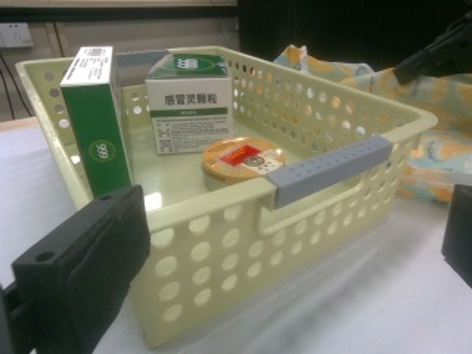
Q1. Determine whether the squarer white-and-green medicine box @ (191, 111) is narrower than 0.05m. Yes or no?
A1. no

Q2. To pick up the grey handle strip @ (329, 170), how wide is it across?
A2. 1.4cm

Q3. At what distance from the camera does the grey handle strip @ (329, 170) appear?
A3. 14.1cm

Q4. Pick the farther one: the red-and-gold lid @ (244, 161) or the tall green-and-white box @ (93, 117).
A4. the red-and-gold lid

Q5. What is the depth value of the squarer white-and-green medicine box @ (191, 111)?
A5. 29.8cm

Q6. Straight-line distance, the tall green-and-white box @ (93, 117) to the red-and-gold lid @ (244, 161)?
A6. 11.4cm

